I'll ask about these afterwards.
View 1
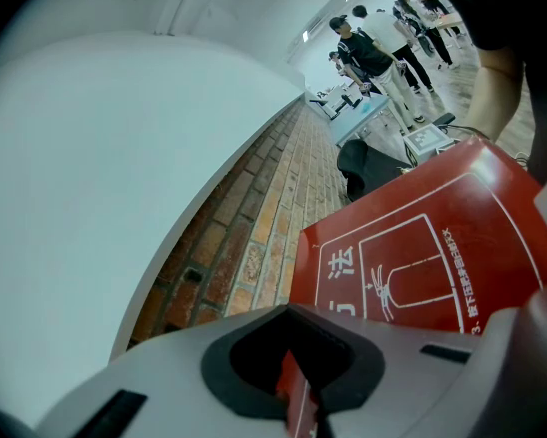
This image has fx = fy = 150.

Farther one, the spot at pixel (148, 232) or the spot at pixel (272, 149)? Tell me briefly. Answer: The spot at pixel (272, 149) is the farther one.
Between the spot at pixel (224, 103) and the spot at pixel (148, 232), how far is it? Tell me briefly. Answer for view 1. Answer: Just about 481 millimetres.
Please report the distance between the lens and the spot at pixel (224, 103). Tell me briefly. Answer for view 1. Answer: I'd estimate 430 millimetres.
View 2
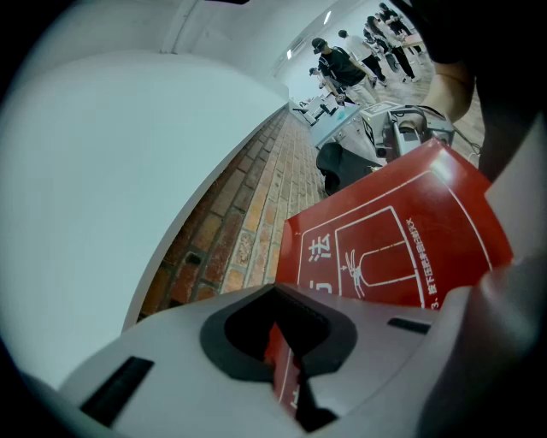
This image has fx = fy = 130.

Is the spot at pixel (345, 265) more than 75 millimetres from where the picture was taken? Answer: yes
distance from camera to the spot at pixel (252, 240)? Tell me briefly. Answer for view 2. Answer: Its depth is about 406 millimetres.
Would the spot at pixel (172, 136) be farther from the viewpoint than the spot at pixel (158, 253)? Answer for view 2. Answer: yes
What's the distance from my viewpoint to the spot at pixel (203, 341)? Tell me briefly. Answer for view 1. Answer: I'd say 54 millimetres.
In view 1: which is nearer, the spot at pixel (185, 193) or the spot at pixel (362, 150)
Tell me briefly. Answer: The spot at pixel (185, 193) is closer.
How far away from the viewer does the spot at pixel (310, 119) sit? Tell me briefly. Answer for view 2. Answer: It's about 2237 millimetres away.
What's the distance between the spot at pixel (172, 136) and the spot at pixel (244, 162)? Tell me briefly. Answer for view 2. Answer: They're about 361 millimetres apart.
